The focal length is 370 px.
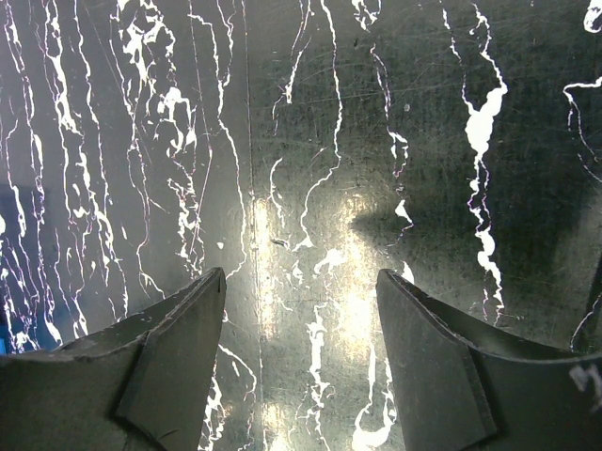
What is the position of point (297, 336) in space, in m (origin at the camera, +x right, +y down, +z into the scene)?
(-0.004, 0.066, 0.228)

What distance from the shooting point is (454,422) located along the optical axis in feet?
0.243

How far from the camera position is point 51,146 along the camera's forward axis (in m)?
0.327

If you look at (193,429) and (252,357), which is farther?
(252,357)

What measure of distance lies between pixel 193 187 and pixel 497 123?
18.4 centimetres

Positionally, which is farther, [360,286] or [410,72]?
[360,286]

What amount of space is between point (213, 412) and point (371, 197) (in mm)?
208

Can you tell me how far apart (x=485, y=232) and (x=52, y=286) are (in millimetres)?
399

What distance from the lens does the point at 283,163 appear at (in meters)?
0.212

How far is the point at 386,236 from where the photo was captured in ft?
0.621

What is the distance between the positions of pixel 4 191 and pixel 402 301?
44.6 centimetres

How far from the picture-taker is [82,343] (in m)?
0.077

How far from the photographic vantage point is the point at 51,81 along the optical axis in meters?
0.310

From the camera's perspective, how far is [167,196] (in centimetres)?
26.3

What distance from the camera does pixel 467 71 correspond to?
159mm

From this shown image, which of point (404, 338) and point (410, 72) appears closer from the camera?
point (404, 338)

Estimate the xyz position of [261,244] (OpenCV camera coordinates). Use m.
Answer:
(-0.027, 0.009, 0.229)

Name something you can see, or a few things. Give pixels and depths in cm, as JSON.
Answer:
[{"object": "bare marbled table", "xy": [301, 141], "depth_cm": 20.3}]
